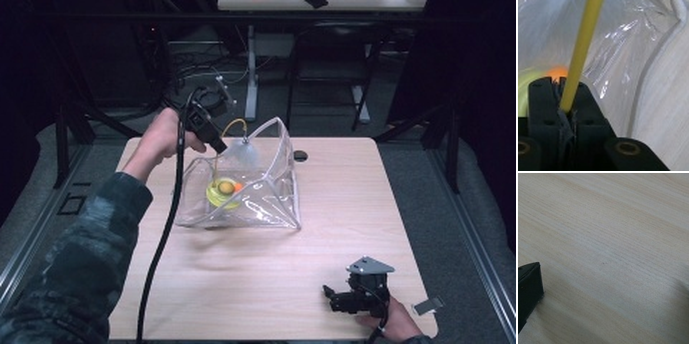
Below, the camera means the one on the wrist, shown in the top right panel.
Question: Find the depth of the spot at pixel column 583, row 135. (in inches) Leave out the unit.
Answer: 3.4

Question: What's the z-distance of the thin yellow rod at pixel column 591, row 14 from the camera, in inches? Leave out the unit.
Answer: 3.3

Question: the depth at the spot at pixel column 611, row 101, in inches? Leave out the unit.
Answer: 14.2

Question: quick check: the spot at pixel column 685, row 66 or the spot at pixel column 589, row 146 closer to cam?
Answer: spot at pixel column 589, row 146

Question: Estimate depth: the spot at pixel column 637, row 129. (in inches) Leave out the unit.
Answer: 14.4

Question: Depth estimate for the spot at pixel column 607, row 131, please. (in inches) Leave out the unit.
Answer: 3.5

